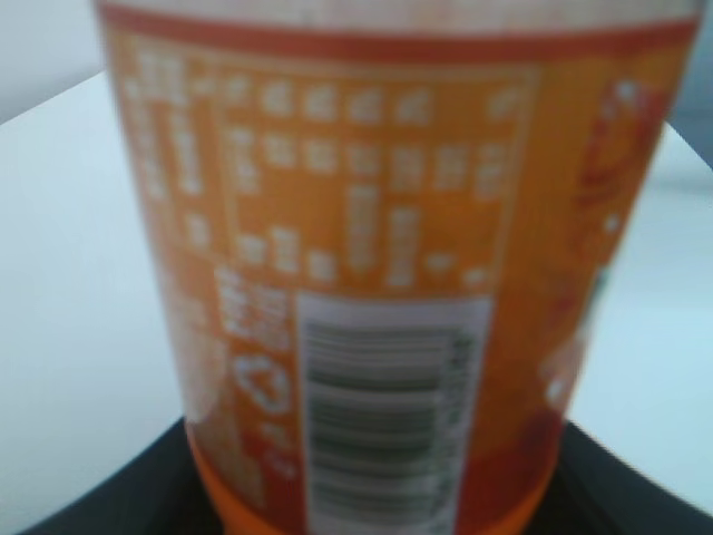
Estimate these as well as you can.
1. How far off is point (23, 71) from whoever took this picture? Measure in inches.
18.1 inches
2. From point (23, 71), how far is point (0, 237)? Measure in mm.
226 millimetres
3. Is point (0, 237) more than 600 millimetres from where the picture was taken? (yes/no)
no
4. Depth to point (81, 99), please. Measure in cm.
47.7 centimetres
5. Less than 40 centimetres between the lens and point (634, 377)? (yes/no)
yes
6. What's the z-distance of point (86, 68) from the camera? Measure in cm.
52.0 centimetres
